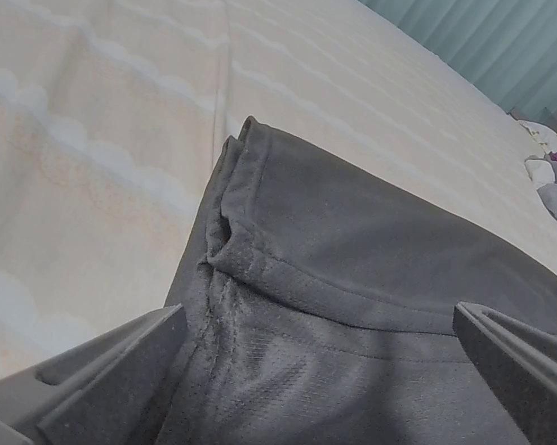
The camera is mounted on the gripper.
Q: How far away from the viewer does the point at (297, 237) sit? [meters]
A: approx. 0.148 m
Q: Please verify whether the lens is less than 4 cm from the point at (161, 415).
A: no
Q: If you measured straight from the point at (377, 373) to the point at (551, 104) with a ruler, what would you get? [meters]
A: approx. 2.193 m
